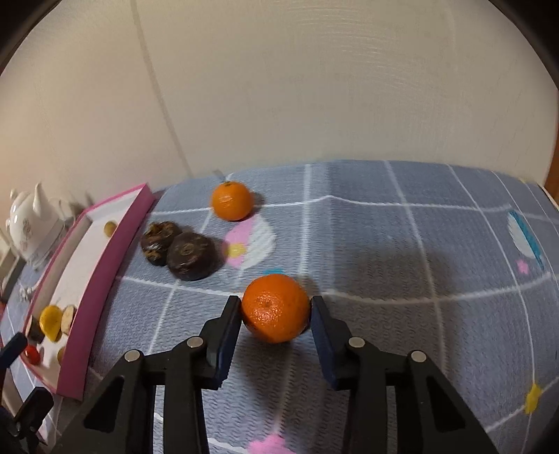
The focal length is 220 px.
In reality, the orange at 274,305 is 35mm wide.
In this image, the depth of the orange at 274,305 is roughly 102mm.
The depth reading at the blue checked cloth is 146mm.
